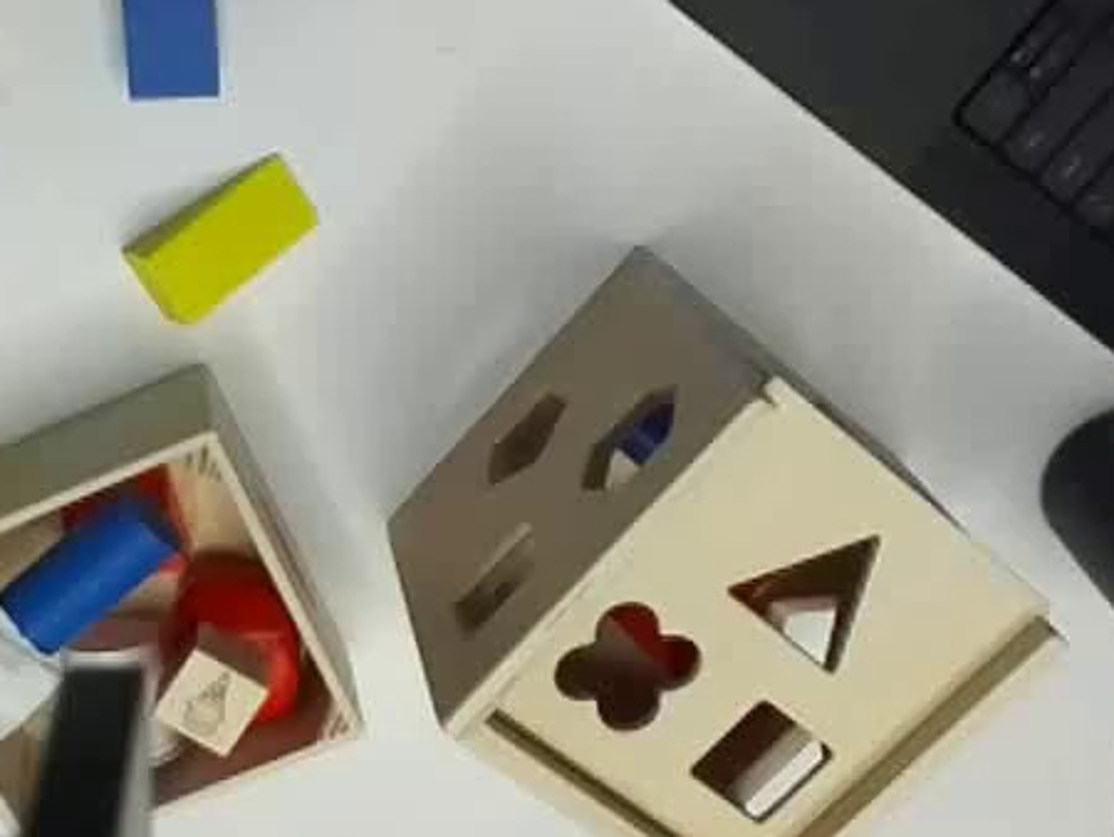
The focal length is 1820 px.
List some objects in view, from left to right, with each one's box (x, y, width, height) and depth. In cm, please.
blue toy block: [0, 498, 178, 156]; 60.6 cm
yellow toy block: [126, 156, 191, 168]; 61.1 cm

